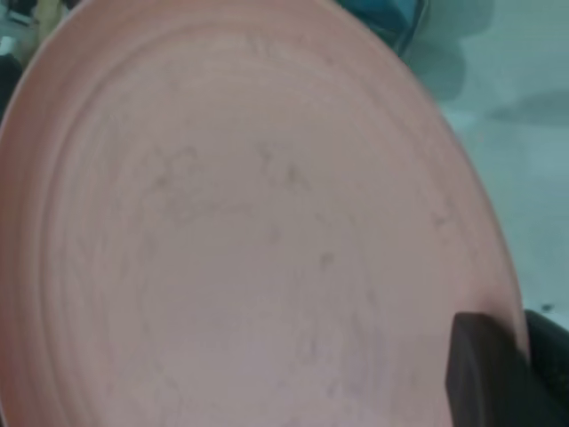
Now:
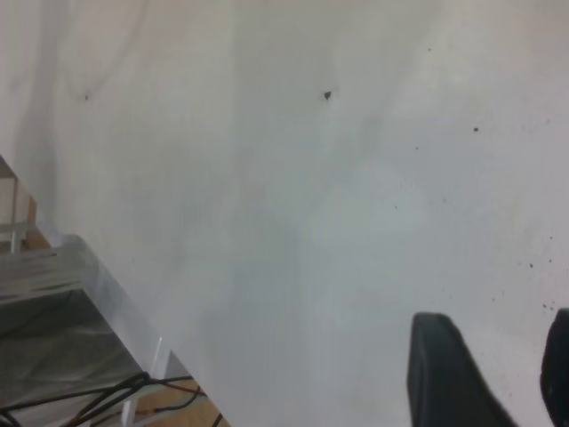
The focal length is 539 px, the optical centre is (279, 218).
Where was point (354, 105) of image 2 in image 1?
out of view
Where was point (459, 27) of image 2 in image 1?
out of view
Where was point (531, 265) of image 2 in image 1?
out of view
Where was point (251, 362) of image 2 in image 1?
out of view
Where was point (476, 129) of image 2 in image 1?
out of view
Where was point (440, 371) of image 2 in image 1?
on the gripper
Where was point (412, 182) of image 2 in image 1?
out of view
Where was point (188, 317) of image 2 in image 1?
out of view
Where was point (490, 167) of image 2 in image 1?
out of view
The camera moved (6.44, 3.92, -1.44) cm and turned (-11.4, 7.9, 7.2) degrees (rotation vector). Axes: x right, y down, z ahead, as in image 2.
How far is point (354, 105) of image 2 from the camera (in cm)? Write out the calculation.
Same point in image 1: out of view, so can't triangulate
Depth by eye ≈ 26.6 cm
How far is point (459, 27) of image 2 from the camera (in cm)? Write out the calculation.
Same point in image 1: out of view, so can't triangulate
Depth by eye ≈ 22.3 cm
